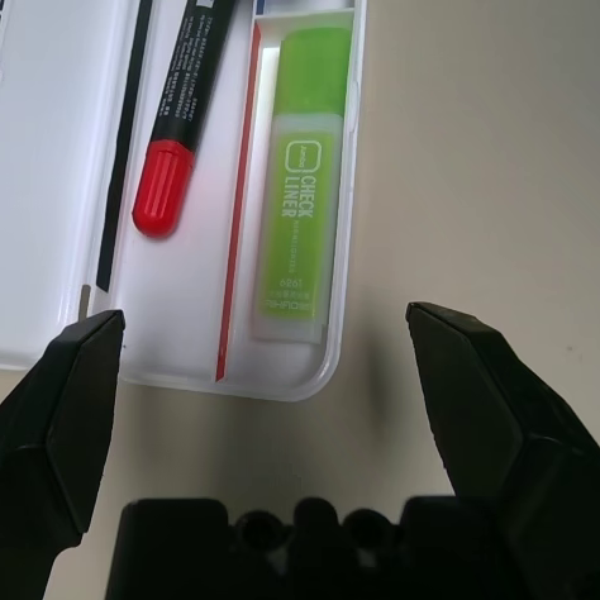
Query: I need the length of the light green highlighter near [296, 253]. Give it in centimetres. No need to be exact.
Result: 11 cm
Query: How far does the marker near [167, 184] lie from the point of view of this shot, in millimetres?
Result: 176 mm
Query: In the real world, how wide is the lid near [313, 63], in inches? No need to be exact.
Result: 1 in
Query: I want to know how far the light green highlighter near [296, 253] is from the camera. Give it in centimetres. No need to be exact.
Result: 16 cm
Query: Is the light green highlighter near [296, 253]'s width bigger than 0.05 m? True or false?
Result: false
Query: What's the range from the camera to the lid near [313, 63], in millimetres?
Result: 172 mm
